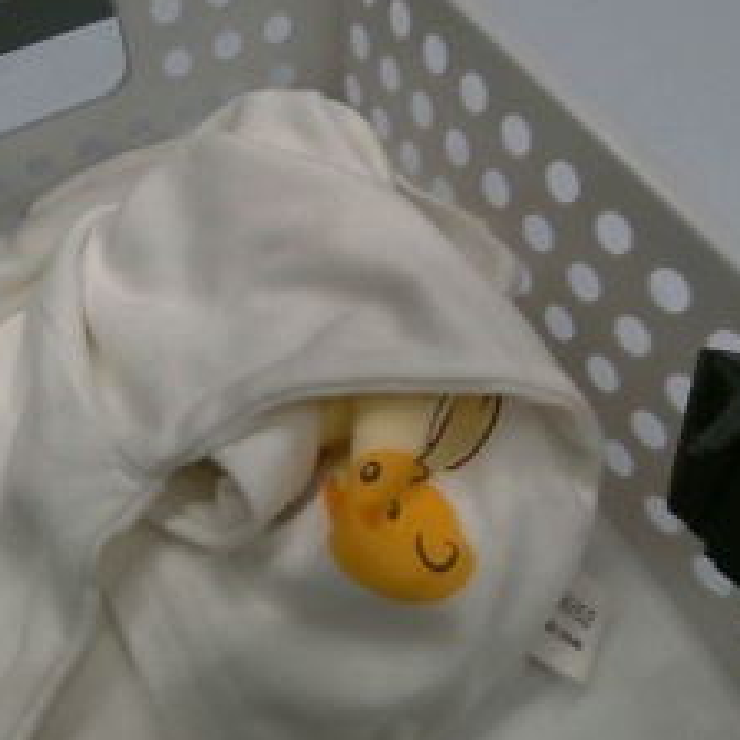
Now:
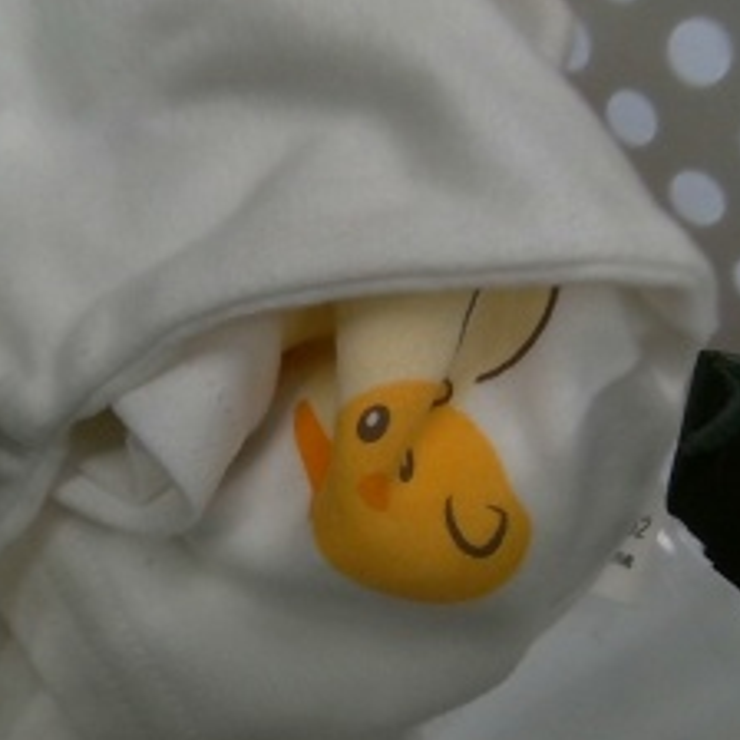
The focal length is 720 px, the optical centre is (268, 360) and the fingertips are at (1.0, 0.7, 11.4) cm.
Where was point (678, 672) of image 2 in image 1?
out of view
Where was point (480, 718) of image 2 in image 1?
out of view
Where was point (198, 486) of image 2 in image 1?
[258, 505]
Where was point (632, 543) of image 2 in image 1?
[580, 629]
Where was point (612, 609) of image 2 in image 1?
[572, 694]
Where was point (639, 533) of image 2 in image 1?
[585, 622]
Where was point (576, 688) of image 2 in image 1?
out of view
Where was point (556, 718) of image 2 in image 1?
out of view
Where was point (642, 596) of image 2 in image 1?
[592, 680]
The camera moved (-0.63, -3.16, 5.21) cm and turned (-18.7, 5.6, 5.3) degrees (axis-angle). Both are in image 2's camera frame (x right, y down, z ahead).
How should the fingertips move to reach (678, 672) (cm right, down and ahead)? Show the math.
Same point in image 1: out of view, so can't triangulate
Estimated depth ≈ 12.6 cm
Right of the camera = (x - centre x) × depth / focal length = (678 - 268) × 12.6 / 720 = 7.2 cm
Down from the camera = (y - centre y) × depth / focal length = (672 - 360) × 12.6 / 720 = 5.5 cm
Offset = (right, down, depth) - fingertips = (7.2, 5.5, 12.6) - (1.0, 0.7, 11.4) = (6.2, 4.8, 1.2) cm
Would closing now pinch that exact spot? no
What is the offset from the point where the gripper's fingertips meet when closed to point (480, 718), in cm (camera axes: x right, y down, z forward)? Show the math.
Same point in image 1: out of view, so can't triangulate
Estimated depth ≈ 12.5 cm
Right of the camera = (x - centre x) × depth / focal length = (480 - 268) × 12.5 / 720 = 3.7 cm
Down from the camera = (y - centre y) × depth / focal length = (718 - 360) × 12.5 / 720 = 6.2 cm
Offset = (right, down, depth) - fingertips = (3.7, 6.2, 12.5) - (1.0, 0.7, 11.4) = (2.7, 5.5, 1.1) cm
Would closing now pinch that exact spot? no
